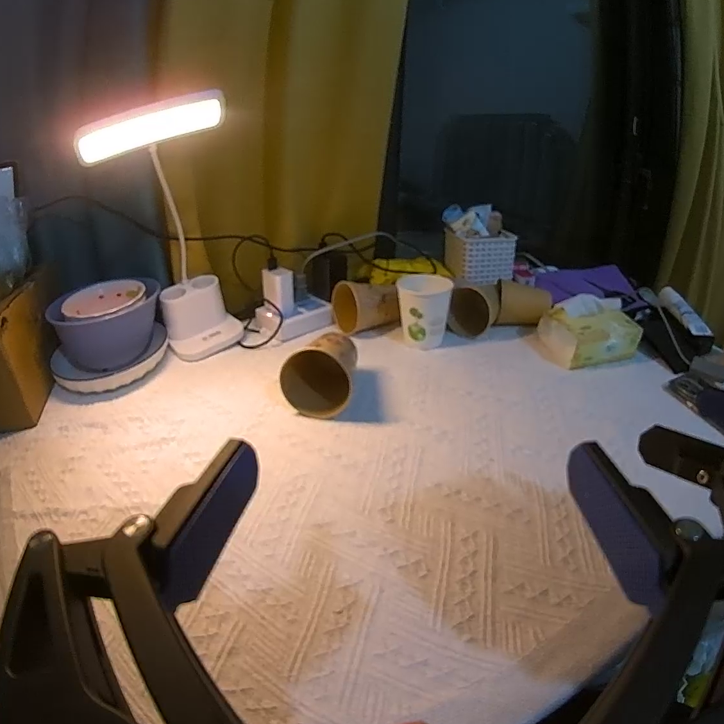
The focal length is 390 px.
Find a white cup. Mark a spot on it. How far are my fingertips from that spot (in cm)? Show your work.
Where the fingertips would meet: pixel (409, 440), depth ~ 13.1 cm
White cup: pixel (424, 295), depth ~ 46.8 cm
Forward = object depth - fingertip depth = 46.8 - 13.1 = 33.7 cm
Right of the fingertips ~ 1.8 cm
Down from the fingertips ~ -8.6 cm
Straight-line distance = sqrt(forward**2 + right**2 + down**2) = sqrt(33.7**2 + 1.8**2 + (-8.6)**2) = 34.8 cm
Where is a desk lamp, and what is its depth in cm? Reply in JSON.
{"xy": [200, 326], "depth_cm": 47.7}
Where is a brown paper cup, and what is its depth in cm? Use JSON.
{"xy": [317, 372], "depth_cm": 40.1}
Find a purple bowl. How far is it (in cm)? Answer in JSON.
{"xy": [111, 341], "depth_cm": 35.1}
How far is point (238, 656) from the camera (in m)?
0.154
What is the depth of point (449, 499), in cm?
28.8
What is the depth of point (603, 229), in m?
1.101
